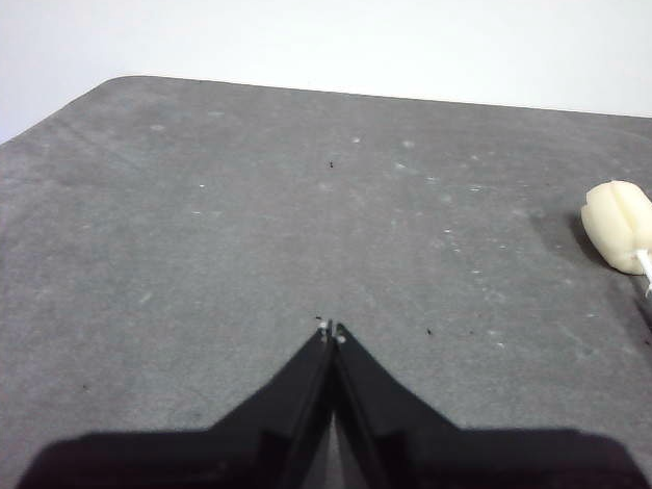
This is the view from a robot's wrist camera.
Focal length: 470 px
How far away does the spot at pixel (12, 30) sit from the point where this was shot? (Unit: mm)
672 mm.
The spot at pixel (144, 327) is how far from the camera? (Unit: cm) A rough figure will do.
29 cm.
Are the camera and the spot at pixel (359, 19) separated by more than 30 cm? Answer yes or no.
Yes.
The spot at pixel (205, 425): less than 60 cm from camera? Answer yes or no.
Yes.
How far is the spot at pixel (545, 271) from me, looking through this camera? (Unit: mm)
366 mm.
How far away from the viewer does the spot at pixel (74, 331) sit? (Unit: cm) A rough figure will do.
28 cm.
